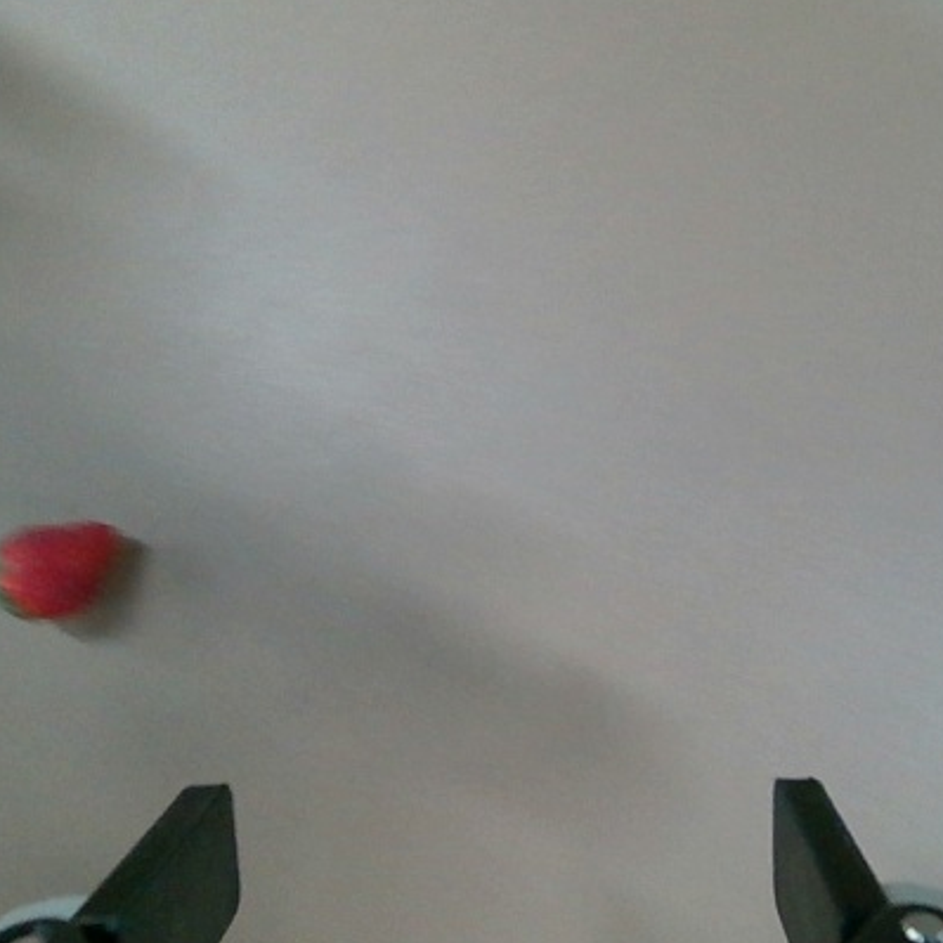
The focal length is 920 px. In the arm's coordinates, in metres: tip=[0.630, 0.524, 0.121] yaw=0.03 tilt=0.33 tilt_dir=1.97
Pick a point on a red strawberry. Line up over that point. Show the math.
Red strawberry: at (48, 570)
Where the gripper would land: (575, 732)
Offset right in the picture ≈ -0.167 m
Offset up in the picture ≈ 0.052 m
Picture right, in the arm's axes = (cos(yaw), sin(yaw)) = (cos(0.03), sin(0.03)) = (1.000, 0.030)
Picture up, in the arm's axes = (-sin(yaw), cos(yaw)) = (-0.030, 1.000)
Move = offset right × picture right + offset up × picture up = -0.167 × (1.000, 0.030) + 0.052 × (-0.030, 1.000) = (-0.169, 0.047) m
Target = tip + move = (0.630, 0.524) + (-0.169, 0.047) = (0.461, 0.571) m
Distance to move = √((-0.169)² + 0.047²) = 0.175 m
Lined up to begin with (within 0.02 m)? 0.175 ≥ 0.02, so no
